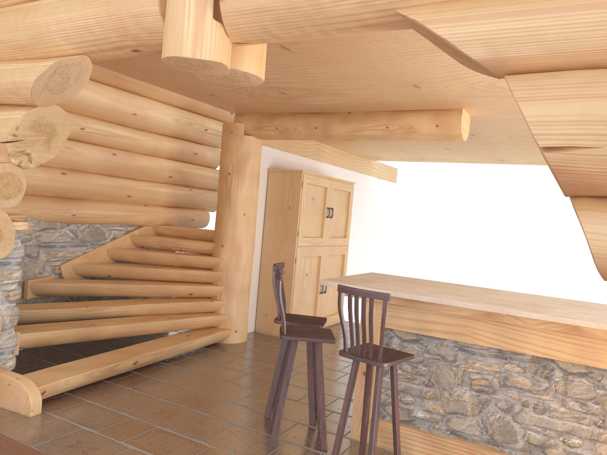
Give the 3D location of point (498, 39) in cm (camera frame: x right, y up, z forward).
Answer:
(82, 79, 222)

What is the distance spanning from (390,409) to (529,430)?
101cm

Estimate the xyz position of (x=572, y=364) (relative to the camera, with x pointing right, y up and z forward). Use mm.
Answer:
(1811, -920, 3541)

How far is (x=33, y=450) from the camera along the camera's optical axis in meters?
3.61

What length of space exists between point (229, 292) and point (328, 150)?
354 centimetres

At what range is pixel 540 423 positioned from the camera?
363 centimetres

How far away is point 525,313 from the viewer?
3521 mm

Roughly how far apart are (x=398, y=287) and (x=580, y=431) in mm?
1589

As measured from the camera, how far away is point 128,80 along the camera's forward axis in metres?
6.79

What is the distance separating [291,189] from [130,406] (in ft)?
12.7

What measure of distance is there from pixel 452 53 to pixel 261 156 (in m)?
5.15

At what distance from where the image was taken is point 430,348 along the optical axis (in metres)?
4.01

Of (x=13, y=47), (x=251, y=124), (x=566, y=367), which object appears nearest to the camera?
(x=566, y=367)

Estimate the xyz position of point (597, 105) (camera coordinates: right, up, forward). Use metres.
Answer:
(1.09, 0.45, 1.95)

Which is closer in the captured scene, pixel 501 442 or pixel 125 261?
pixel 501 442

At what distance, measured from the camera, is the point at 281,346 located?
456 cm

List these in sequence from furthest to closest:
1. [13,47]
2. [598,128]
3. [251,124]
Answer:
1. [251,124]
2. [13,47]
3. [598,128]

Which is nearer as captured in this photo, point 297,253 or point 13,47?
point 13,47

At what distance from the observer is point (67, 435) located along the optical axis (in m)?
3.88

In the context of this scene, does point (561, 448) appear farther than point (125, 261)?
No

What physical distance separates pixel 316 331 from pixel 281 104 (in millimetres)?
2998

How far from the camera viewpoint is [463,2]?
235cm

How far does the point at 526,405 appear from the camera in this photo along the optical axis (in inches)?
146
